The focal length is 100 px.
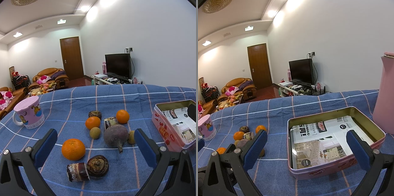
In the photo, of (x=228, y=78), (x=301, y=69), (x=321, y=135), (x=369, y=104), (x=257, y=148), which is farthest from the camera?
(x=228, y=78)

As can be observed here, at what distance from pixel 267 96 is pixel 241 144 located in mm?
3082

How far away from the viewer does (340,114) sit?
26.4 cm

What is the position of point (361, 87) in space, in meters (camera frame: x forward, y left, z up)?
(0.926, -0.762, 0.137)

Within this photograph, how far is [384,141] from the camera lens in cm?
14.4

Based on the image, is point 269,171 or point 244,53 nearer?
point 269,171

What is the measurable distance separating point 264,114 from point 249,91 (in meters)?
3.05

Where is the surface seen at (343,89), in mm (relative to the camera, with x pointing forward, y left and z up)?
(1197, -642, 124)

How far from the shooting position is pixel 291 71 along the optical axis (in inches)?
82.26

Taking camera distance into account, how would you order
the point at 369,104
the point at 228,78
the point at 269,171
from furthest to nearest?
1. the point at 228,78
2. the point at 369,104
3. the point at 269,171

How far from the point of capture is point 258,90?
159.92 inches

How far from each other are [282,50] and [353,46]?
2211mm

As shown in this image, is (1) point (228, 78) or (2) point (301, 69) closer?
(2) point (301, 69)

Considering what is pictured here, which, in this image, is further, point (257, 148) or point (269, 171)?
point (269, 171)

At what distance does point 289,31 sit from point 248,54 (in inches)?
98.34

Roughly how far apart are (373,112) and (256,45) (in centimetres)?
464.4

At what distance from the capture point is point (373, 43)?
2.022ft

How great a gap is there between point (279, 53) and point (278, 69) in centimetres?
61.8

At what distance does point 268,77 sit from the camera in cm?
429.4

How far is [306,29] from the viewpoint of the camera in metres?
1.45

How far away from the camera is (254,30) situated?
3.25m

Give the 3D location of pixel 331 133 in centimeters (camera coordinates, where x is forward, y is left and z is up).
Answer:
(23.0, -9.4, -9.5)

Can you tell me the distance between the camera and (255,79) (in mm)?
3984
